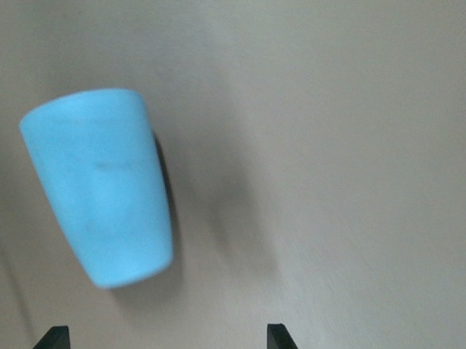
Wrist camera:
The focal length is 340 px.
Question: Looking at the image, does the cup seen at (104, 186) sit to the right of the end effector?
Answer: Nope

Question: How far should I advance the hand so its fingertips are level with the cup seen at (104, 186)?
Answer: 23mm

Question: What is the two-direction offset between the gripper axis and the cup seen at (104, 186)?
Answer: Left by 36mm; up by 70mm

